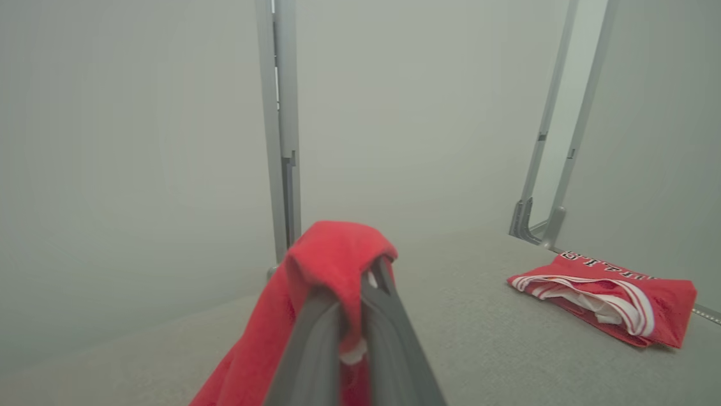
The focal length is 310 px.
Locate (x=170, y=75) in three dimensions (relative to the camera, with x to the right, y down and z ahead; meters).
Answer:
(-0.309, -0.208, 0.501)

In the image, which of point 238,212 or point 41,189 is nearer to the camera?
point 41,189

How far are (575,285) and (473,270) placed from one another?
0.450 ft

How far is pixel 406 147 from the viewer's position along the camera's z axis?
853 millimetres

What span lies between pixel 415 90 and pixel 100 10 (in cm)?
63.4

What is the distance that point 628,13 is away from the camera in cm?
85.3

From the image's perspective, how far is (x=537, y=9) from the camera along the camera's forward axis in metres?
0.94

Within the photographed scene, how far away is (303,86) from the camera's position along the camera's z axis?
25.51 inches

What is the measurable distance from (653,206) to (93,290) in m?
1.35

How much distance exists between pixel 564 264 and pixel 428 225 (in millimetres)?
526

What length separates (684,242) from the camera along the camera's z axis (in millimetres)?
821

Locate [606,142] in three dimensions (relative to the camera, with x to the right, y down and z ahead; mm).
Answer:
(761, -189, 964)

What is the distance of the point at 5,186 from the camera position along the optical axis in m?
0.42

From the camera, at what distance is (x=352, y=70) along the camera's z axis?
0.69 m

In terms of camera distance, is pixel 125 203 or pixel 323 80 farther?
pixel 323 80

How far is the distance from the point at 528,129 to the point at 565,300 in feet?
2.88

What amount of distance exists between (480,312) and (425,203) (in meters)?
0.59

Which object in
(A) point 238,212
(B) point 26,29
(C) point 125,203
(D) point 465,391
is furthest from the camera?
(A) point 238,212

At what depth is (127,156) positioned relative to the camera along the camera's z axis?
19.75 inches

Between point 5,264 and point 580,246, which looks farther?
point 580,246

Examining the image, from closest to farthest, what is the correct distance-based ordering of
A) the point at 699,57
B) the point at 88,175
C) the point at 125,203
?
1. the point at 88,175
2. the point at 125,203
3. the point at 699,57

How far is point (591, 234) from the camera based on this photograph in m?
1.05

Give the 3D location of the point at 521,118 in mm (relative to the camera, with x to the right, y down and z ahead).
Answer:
(555, -291, 1086)
